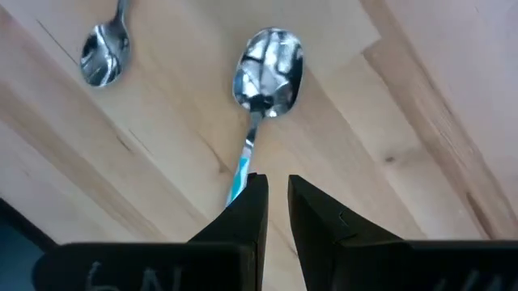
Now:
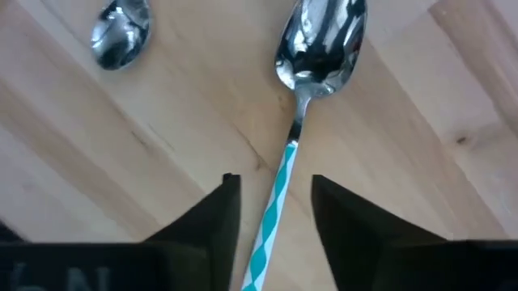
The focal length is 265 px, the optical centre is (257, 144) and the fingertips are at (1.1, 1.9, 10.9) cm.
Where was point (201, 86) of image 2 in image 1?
[173, 102]
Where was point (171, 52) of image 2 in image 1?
[149, 74]
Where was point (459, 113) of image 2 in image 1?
[387, 137]
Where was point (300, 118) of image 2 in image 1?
[254, 133]
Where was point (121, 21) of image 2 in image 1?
[103, 50]
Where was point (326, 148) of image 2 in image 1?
[275, 158]
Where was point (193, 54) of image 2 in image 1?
[166, 77]
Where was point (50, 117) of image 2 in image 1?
[47, 119]
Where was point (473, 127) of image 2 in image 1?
[398, 149]
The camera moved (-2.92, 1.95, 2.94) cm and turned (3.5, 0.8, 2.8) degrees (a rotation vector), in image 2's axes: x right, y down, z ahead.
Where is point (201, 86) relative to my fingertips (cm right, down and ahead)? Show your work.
In image 1: (173, 102)
Lens distortion: small
With the camera's turn undone = (173, 102) rotated by (-3.5, -0.8, -2.8) degrees = (168, 123)
Disparity in y = 123 - 86 = 37 px
Pixels from centre = 123 - 144 = -21 px
Depth = (focal length * move down - pixels from centre * move ahead) / disparity = (265 * 1.95 - (-21) * 2.94) / 37 = (516.75 - (-61.74)) / 37 = 578.49 / 37 = 15.6 cm
Right of the camera = (x - centre x) * depth / focal length = (201 - 257) * 15.6 / 265 = -3.3 cm
Down from the camera = (y - centre y) * depth / focal length = (86 - 144) * 15.6 / 265 = -3.4 cm
From the fingertips = (right, down, depth) - fingertips = (-3.3, -3.4, 15.6) - (1.1, 1.9, 10.9) = (-4.4, -5.3, 4.7) cm
Would closing now pinch that exact spot? no
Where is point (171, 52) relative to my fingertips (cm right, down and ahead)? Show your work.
In image 1: (149, 74)
Lens distortion: small
With the camera's turn undone = (149, 74) rotated by (-3.5, -0.8, -2.8) degrees = (143, 96)
Disparity in y = 96 - 52 = 44 px
Pixels from centre = 96 - 144 = -48 px
Depth = (focal length * move down - pixels from centre * move ahead) / disparity = (265 * 1.95 - (-48) * 2.94) / 44 = (516.75 - (-141.12)) / 44 = 657.87 / 44 = 15.0 cm
Right of the camera = (x - centre x) * depth / focal length = (171 - 257) * 15.0 / 265 = -4.9 cm
Down from the camera = (y - centre y) * depth / focal length = (52 - 144) * 15.0 / 265 = -5.2 cm
From the fingertips = (right, down, depth) - fingertips = (-4.9, -5.2, 15.0) - (1.1, 1.9, 10.9) = (-6.0, -7.1, 4.1) cm
Would closing now pinch that exact spot? no
